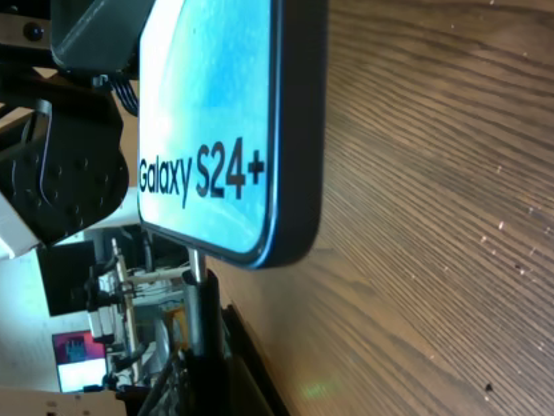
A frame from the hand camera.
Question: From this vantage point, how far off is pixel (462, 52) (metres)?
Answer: It's 0.193 m away.

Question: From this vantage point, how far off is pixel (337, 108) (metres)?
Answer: It's 0.278 m away.

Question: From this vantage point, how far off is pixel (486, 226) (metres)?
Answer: It's 0.193 m away.

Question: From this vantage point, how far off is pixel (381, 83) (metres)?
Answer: It's 0.239 m away.

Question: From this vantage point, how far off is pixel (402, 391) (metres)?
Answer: It's 0.253 m away.

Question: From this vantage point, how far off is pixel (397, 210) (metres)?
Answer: It's 0.240 m away.

